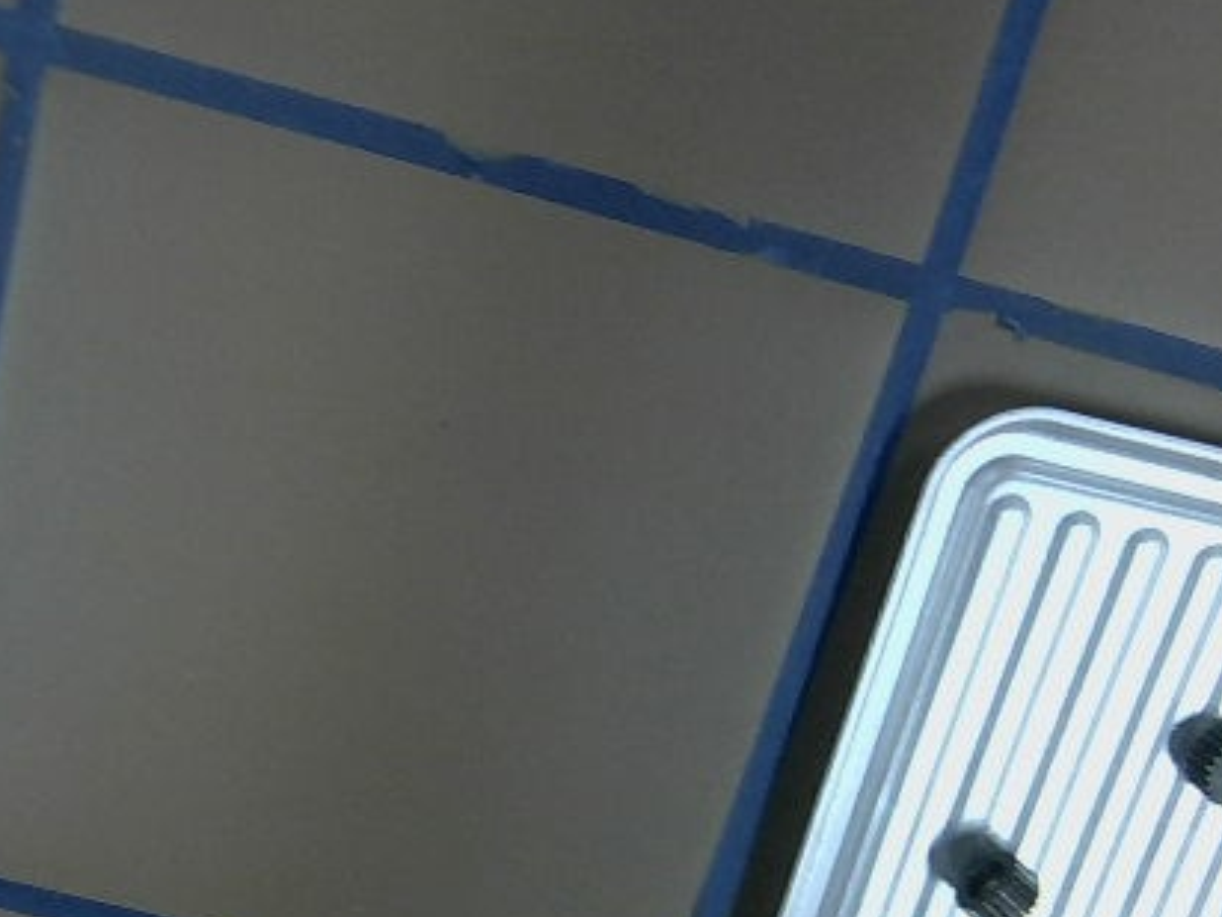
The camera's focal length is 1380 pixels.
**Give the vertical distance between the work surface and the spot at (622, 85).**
0 mm.

